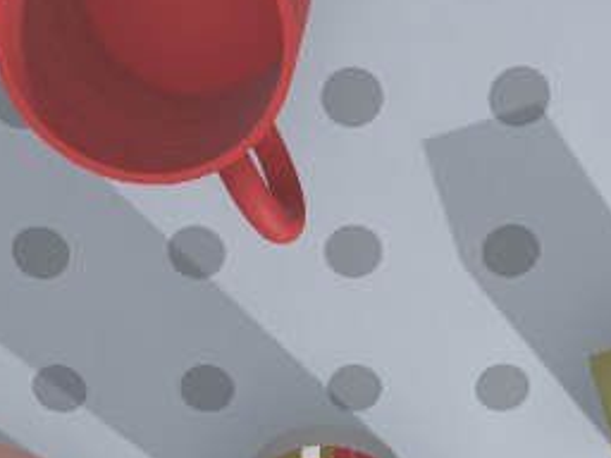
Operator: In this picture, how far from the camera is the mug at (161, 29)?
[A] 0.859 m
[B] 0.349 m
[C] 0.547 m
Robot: [B] 0.349 m
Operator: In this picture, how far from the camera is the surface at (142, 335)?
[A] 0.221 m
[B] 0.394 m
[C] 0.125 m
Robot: [B] 0.394 m
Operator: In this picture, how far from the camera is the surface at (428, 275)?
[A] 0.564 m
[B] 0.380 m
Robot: [B] 0.380 m
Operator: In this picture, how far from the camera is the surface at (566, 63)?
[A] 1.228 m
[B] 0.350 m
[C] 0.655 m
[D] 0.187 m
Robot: [B] 0.350 m
